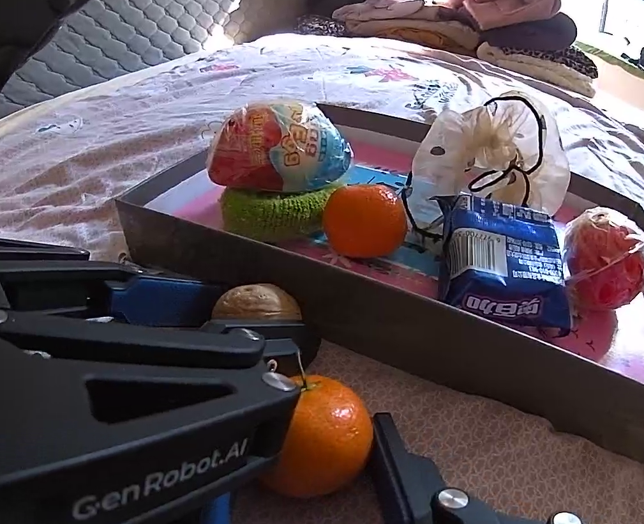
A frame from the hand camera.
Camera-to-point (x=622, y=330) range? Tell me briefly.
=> It's about 159 millimeters away.
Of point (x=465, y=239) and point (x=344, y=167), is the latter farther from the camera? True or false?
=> true
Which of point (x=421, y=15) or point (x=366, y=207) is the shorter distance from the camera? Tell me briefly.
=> That's point (x=366, y=207).
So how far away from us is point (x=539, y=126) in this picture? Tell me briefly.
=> Estimated at 185 millimeters.
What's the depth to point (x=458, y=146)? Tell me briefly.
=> It's about 204 millimeters away.
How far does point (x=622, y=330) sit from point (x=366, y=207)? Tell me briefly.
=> Estimated: 150 millimeters.
